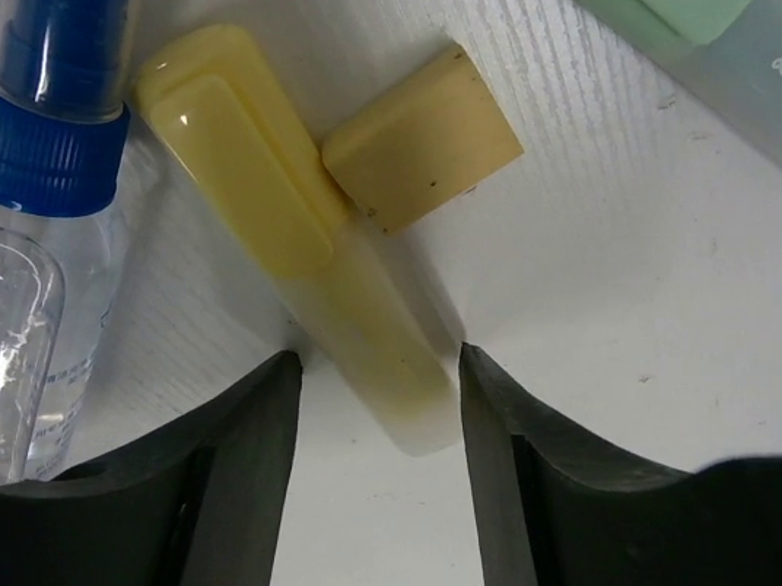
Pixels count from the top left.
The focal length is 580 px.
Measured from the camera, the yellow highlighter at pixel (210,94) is 9.2 centimeters away.
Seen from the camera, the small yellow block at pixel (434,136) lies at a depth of 10.5 centimeters.
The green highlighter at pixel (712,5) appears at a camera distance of 9.4 centimeters.
